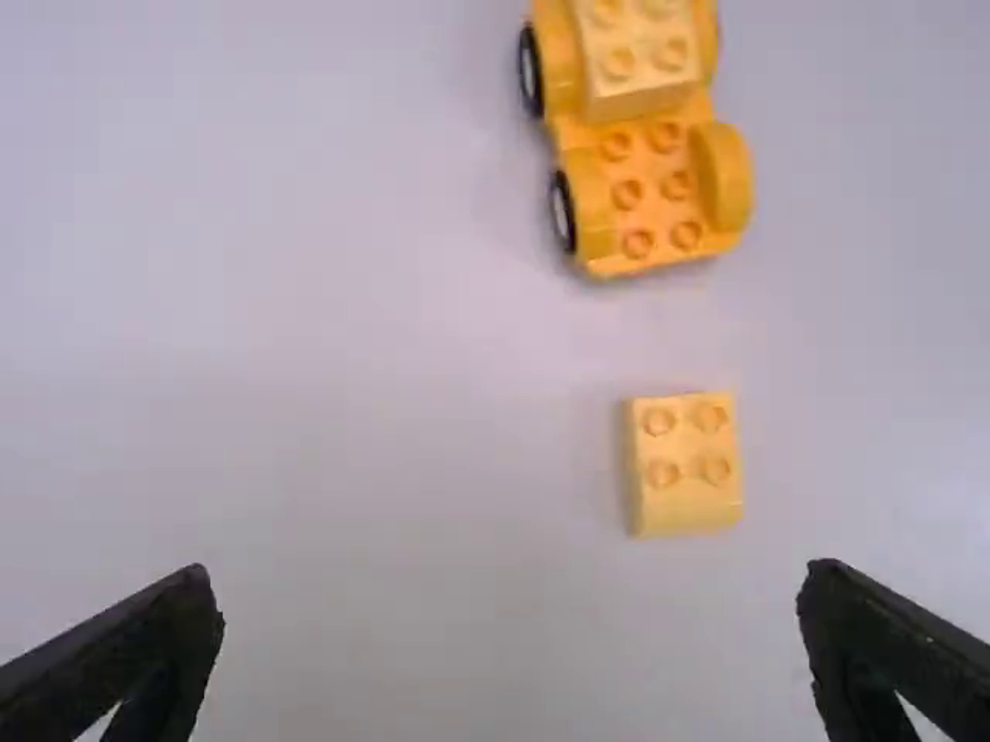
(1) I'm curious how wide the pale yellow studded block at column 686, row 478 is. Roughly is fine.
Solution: 0.03 m
